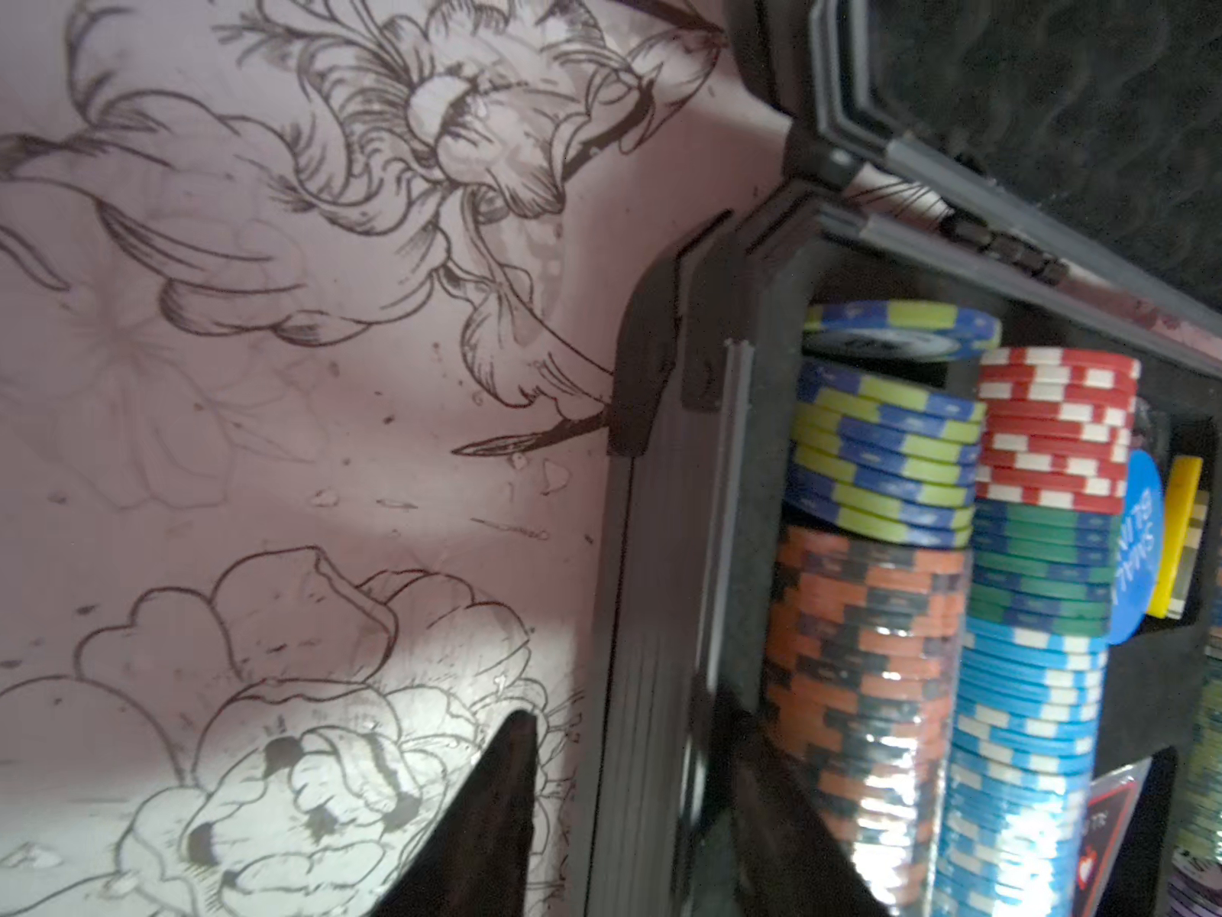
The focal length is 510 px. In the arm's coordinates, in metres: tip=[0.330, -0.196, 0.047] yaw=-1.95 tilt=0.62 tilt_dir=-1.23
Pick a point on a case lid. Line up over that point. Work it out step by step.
Case lid: pixel (1174, 135)
Where the gripper would land: (634, 740)
Offset right in the image ≈ 0.128 m
Offset up in the image ≈ 0.116 m
Image right, in the arm's axes = (cos(yaw), sin(yaw)) = (cos(-1.95), sin(-1.95)) = (-0.370, -0.929)
Image up, in the arm's axes = (-sin(yaw), cos(yaw)) = (0.929, -0.370)
Move = offset right × image right + offset up × image up = 0.128 × (-0.370, -0.929) + 0.116 × (0.929, -0.370) = (0.060, -0.162) m
Target = tip + move = (0.330, -0.196) + (0.060, -0.162) = (0.390, -0.358) m
Distance to move = √(0.060² + (-0.162)²) = 0.173 m
Lined up already (within 0.02 m)? 0.173 ≥ 0.02, so no
